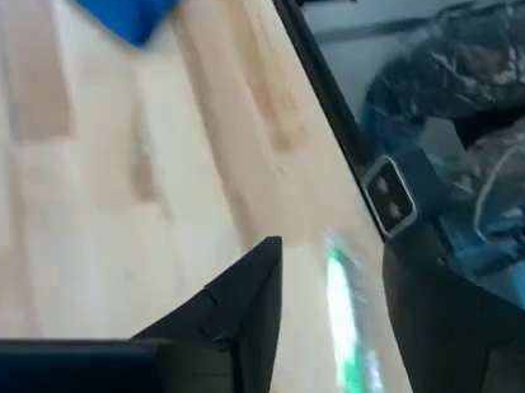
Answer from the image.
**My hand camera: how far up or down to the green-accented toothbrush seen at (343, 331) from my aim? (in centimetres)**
down 11.3cm

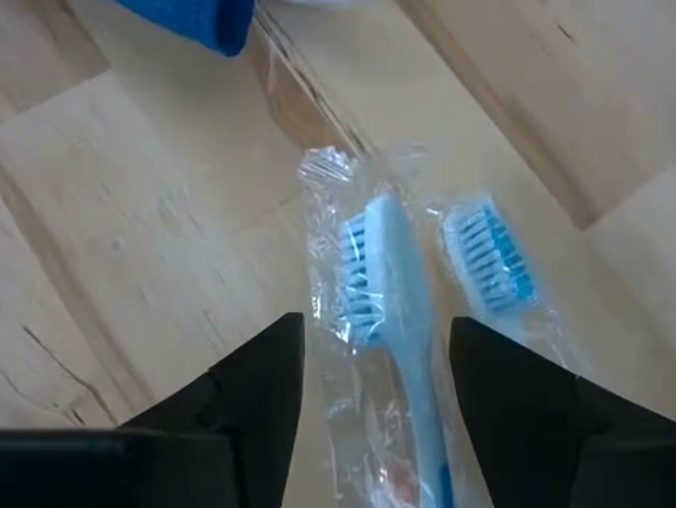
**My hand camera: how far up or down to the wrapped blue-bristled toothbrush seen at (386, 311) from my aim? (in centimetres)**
up 0.3cm

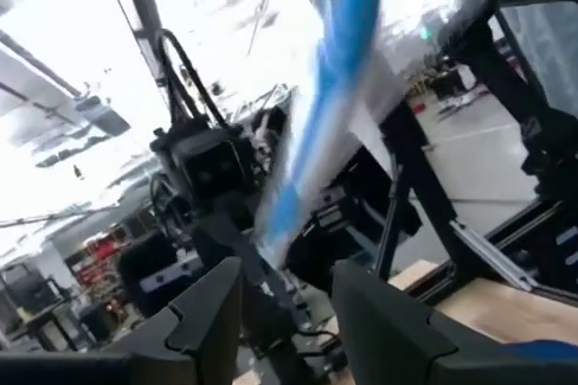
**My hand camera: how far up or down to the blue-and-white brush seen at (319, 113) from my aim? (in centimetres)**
up 4.5cm

